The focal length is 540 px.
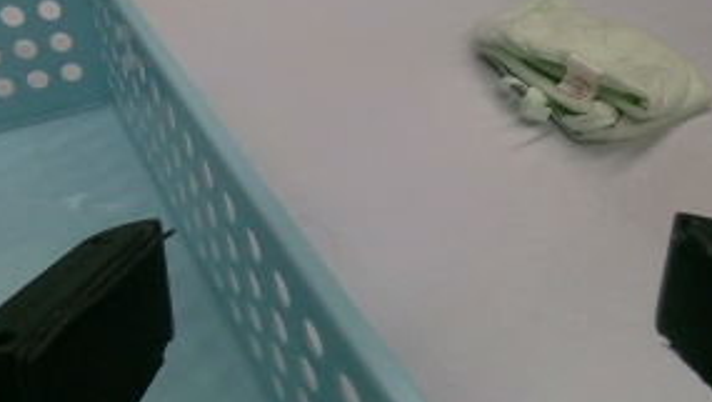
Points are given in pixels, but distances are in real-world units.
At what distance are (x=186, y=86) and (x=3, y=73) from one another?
5.66 inches

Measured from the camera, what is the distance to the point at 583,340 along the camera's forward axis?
0.663ft

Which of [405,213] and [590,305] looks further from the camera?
[405,213]

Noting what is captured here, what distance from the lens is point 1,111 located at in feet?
0.833

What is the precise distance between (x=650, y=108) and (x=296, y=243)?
0.233 meters

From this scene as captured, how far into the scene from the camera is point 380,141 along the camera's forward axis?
278 mm

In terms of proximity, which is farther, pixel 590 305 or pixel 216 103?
pixel 216 103

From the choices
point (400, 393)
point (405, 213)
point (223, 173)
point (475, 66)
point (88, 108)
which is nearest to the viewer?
point (400, 393)

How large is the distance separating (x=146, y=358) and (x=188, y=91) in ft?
0.305

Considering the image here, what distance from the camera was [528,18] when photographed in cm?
34.3

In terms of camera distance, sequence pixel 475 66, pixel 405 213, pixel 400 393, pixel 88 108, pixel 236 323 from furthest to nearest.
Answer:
pixel 475 66 → pixel 88 108 → pixel 405 213 → pixel 236 323 → pixel 400 393

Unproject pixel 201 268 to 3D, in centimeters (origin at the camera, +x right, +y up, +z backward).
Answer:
(-5.9, -2.6, -20.6)

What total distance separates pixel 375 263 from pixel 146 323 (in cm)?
14.5

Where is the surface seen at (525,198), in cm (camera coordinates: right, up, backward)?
(8.0, 0.1, -25.4)

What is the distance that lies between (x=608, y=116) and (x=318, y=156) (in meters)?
0.152

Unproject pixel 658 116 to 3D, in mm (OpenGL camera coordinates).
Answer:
(158, 44, -283)

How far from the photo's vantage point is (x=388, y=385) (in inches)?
3.84

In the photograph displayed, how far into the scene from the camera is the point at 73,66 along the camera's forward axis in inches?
10.32

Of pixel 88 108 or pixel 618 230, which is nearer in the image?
pixel 618 230

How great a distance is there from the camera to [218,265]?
179mm

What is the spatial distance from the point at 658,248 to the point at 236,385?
7.37 inches

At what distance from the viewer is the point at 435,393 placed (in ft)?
0.605

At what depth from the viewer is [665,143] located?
291 mm
